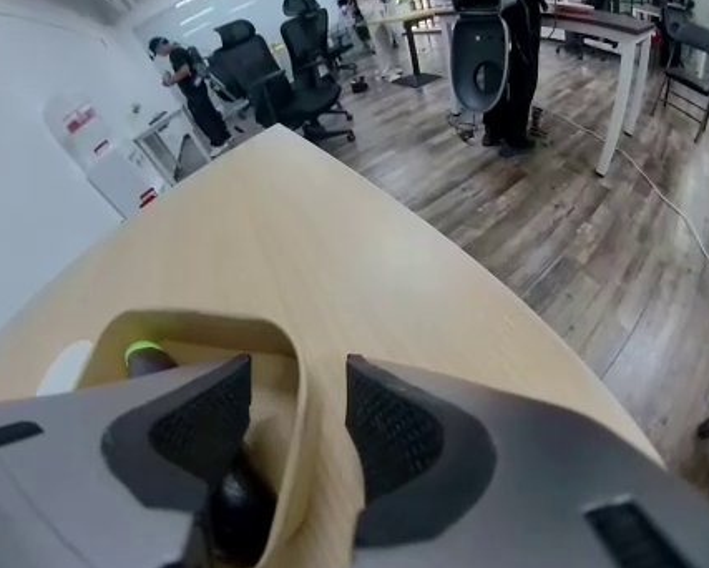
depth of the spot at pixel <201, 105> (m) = 1.92
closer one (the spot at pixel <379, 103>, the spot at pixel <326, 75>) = spot at pixel <326, 75>
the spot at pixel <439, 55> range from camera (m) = 2.52
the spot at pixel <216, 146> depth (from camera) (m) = 2.34
